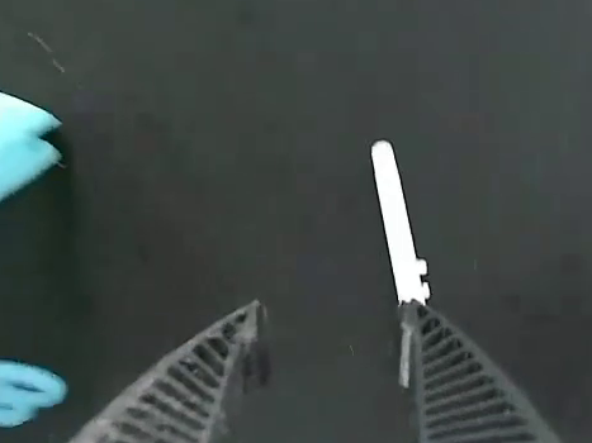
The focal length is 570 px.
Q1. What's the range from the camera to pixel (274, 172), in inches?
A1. 12 in

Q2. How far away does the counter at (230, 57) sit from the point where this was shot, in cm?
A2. 32 cm

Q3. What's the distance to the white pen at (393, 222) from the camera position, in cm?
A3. 30 cm

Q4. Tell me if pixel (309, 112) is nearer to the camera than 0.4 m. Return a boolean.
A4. true

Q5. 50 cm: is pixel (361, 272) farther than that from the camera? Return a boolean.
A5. false

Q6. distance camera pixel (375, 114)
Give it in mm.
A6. 320 mm

